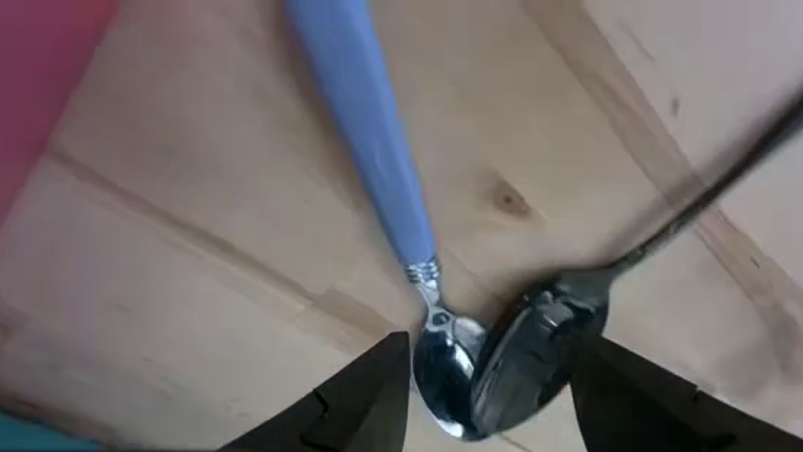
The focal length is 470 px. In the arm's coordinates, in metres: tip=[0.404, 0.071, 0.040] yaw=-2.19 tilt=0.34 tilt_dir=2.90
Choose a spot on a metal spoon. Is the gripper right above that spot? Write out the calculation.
Metal spoon: at (365, 82)
Spot straight below the gripper: (459, 226)
Offset right in the image ≈ -0.025 m
Offset up in the image ≈ 0.047 m
Image right, in the arm's axes = (cos(yaw), sin(yaw)) = (cos(-2.19), sin(-2.19)) = (-0.580, -0.814)
Image up, in the arm's axes = (-sin(yaw), cos(yaw)) = (0.814, -0.580)
Move = offset right * image right + offset up * image up = -0.025 * (-0.580, -0.814) + 0.047 * (0.814, -0.580) = (0.053, -0.007) m
Goal = tip + move = (0.404, 0.071) + (0.053, -0.007) = (0.457, 0.064) m
Distance to move = sqrt(0.053^2 + (-0.007)^2) = 0.053 m
Lined up (within 0.02 m)? 0.053 >= 0.02, so no
